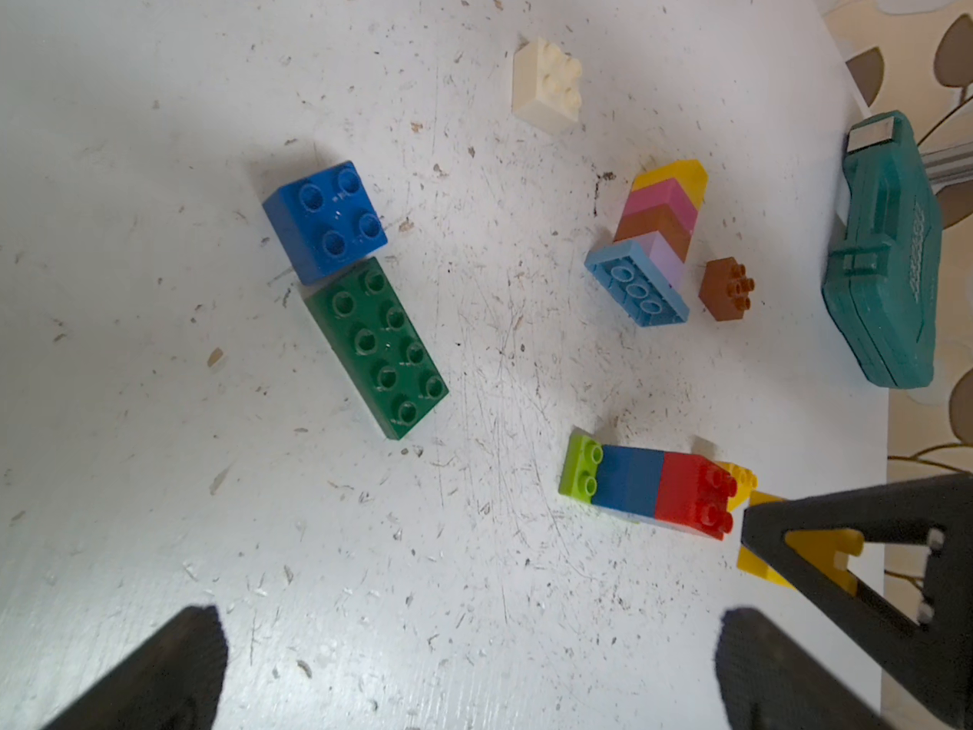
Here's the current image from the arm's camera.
Question: Closer to the jaws, the blue square brick near (326, 218) or is it the light blue brick near (639, 285)?
[A] the light blue brick [B] the blue square brick
Answer: B

Question: What is the distance that the fingertips are from the brown brick near (726, 291)?
[A] 110.3 centimetres [B] 61.1 centimetres [C] 33.8 centimetres
Answer: C

Question: If I want the jaws centered on the white brick near (547, 84) vertically in the wrist view, how far up or down do I go?
[A] down by 8.1 centimetres [B] up by 8.1 centimetres
Answer: B

Question: Is 6 centimetres more than the distance from the fingertips to the long green brick near (378, 350)?
[A] No [B] Yes
Answer: A

Question: distance left right from fingers to the white brick near (547, 84)?
[A] left by 3.9 centimetres [B] right by 3.9 centimetres
Answer: B

